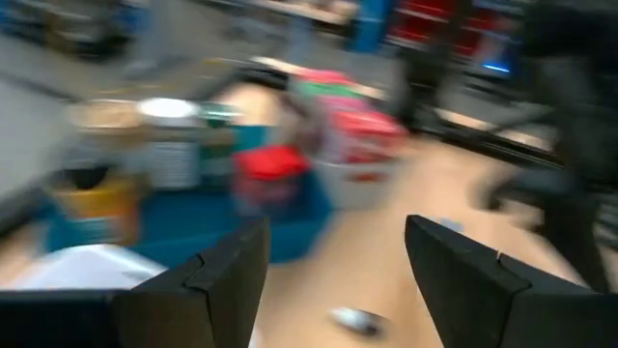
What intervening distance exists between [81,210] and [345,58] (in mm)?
3222

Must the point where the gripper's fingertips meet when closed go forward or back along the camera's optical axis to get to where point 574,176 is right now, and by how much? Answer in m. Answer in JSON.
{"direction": "forward", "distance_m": 0.109}

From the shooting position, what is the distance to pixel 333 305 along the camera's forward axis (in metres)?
0.311

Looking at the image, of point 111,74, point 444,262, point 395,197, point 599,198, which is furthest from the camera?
point 111,74

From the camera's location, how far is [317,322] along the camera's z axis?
295mm

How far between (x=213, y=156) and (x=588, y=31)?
358 mm

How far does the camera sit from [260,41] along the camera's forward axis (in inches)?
143.14

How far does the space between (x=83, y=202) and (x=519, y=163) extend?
0.718m

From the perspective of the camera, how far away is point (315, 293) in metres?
0.319

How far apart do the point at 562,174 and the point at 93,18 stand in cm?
314.3

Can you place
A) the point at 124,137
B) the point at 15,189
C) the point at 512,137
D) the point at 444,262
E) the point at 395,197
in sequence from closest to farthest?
the point at 444,262
the point at 124,137
the point at 395,197
the point at 512,137
the point at 15,189

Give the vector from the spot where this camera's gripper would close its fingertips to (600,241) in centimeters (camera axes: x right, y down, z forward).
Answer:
(18.1, 2.3, 9.6)

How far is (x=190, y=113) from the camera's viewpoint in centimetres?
34.3

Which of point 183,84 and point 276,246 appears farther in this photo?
point 183,84

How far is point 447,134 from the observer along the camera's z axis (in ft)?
2.095

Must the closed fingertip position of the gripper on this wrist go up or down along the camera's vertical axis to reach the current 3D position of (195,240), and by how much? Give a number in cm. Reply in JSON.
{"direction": "down", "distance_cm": 3.5}

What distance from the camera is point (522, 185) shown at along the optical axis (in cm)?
21.4

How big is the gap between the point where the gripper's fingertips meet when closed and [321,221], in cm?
20.4

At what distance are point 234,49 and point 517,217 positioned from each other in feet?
10.935

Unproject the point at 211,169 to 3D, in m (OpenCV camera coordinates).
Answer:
(-0.119, -0.009, 0.374)

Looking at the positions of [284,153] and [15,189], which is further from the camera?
[15,189]

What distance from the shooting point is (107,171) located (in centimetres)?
25.9

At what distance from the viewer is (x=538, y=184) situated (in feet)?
0.694

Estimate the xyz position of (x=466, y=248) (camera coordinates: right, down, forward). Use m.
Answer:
(0.038, 0.018, 0.076)

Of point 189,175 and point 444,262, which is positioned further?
point 189,175

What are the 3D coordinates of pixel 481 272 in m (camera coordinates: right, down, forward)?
(0.036, 0.020, 0.066)

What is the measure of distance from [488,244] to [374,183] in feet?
0.599
